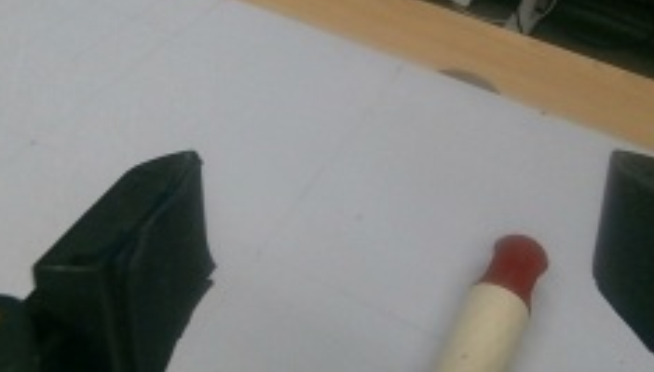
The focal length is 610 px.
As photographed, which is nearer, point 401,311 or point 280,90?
point 401,311

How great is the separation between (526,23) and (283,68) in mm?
1326

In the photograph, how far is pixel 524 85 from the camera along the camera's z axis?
1.173 ft

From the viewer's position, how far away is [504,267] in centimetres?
21.7

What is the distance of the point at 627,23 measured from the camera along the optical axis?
5.387 feet

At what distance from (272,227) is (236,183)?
1.17 inches

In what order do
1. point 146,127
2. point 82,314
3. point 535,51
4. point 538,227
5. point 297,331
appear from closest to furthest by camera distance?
point 82,314 → point 297,331 → point 538,227 → point 146,127 → point 535,51

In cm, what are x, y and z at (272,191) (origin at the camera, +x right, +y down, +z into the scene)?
(-2.4, 0.2, 26.7)

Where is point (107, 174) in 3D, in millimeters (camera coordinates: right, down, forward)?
(-95, -5, 267)

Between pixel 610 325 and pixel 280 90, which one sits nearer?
pixel 610 325

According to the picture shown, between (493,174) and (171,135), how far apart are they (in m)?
0.15

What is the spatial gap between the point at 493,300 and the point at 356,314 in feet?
0.17

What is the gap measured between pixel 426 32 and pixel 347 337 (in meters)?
0.23

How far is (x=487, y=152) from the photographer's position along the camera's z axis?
0.29 metres

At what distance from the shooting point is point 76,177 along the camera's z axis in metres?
0.27

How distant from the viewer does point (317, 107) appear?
1.001 feet

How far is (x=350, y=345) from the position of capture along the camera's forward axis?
220 mm

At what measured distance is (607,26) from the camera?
1.62 metres

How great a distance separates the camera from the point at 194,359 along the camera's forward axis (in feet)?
0.70

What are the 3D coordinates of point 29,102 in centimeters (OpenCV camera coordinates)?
(-14.2, -4.0, 29.5)

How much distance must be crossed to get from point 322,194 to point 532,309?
9.9cm

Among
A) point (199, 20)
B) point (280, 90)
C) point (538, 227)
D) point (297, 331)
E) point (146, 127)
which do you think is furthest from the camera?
point (199, 20)
